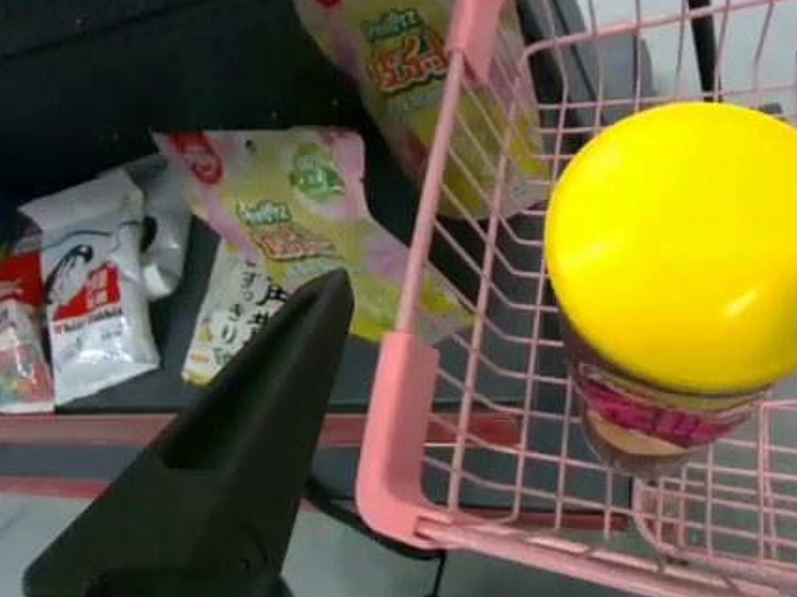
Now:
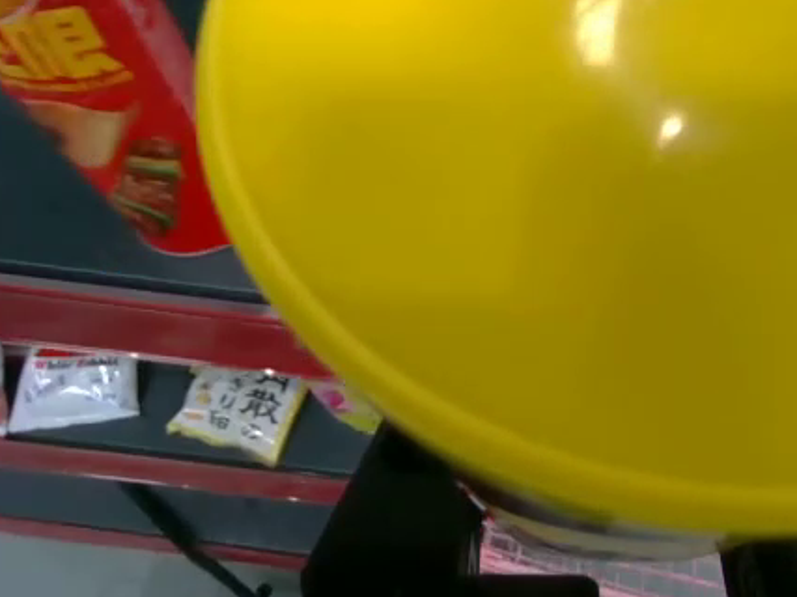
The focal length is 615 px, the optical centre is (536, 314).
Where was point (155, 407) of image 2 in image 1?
[173, 356]
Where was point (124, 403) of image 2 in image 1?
[139, 357]
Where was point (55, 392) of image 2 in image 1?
[76, 356]
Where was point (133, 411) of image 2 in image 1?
[150, 364]
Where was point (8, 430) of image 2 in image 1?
[55, 403]
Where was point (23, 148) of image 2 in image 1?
out of view
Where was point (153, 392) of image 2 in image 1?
[170, 340]
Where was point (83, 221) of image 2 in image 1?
out of view
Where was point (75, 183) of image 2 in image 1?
out of view
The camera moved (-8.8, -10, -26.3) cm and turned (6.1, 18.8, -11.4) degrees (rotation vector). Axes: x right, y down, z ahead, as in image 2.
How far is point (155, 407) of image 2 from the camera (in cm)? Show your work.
Same point in image 1: (173, 356)
Lens distortion: small
Without the rotation = (173, 356) rotated by (-6.1, -18.8, 11.4) degrees = (-194, 325)
Parallax in x = -194 - 155 = -349 px
Pixels from centre = -194 - 536 = -730 px
Depth = (focal length * move right - pixels from centre * move ahead) / parallax = (615 * (-8.8) - (-730) * (-26.3)) / (-349) = (-5412 - 19199) / (-349) = -24611 / (-349) = 70.5 cm
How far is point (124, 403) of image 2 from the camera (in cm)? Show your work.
Same point in image 1: (139, 357)
Lens distortion: small
Without the rotation = (139, 357) rotated by (-6.1, -18.8, 11.4) degrees = (-254, 317)
Parallax in x = -254 - 124 = -378 px
Pixels from centre = -254 - 536 = -790 px
Depth = (focal length * move right - pixels from centre * move ahead) / parallax = (615 * (-8.8) - (-790) * (-26.3)) / (-378) = (-5412 - 20777) / (-378) = -26189 / (-378) = 69.3 cm
